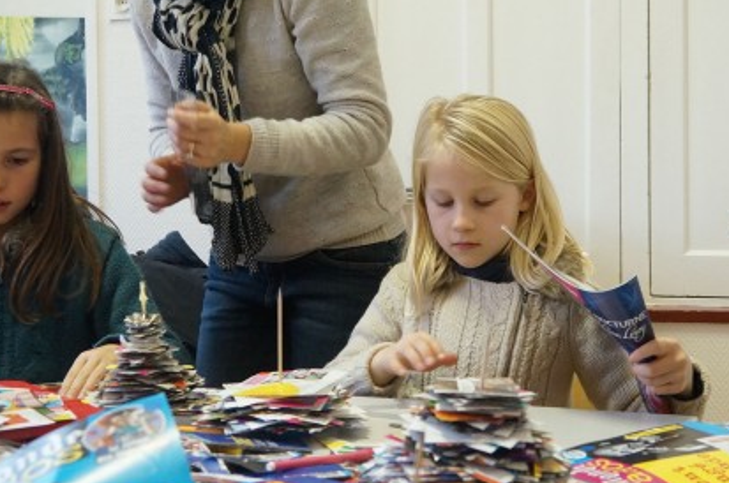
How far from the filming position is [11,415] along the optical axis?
1198 mm

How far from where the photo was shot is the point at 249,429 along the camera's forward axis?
1.13 metres

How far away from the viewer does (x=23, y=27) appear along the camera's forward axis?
3058 mm

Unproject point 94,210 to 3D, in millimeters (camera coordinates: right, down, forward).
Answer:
(-511, -60, 1989)

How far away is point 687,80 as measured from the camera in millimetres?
2485

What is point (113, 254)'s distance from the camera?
1.86 metres

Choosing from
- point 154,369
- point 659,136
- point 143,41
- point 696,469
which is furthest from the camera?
point 659,136

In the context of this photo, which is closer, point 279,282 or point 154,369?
point 154,369

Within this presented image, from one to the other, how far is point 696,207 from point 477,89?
24.8 inches

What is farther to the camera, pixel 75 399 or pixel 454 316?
pixel 454 316

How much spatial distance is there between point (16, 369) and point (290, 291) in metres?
0.47

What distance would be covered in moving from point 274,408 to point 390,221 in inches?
24.7

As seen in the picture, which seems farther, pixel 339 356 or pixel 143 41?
pixel 143 41

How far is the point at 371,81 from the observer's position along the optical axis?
1644 millimetres

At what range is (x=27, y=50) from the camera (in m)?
3.04

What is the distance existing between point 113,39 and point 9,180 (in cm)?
119

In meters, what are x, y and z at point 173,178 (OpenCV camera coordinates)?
(-0.31, -0.10, 1.70)

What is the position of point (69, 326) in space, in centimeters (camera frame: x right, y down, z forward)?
(-50, 14, 178)

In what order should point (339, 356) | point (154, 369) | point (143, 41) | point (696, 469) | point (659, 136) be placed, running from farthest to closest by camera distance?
1. point (659, 136)
2. point (143, 41)
3. point (339, 356)
4. point (154, 369)
5. point (696, 469)

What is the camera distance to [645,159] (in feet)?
8.28

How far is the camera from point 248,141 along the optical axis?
1490 mm

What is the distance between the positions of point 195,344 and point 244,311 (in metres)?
0.76

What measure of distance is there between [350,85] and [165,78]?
445 millimetres
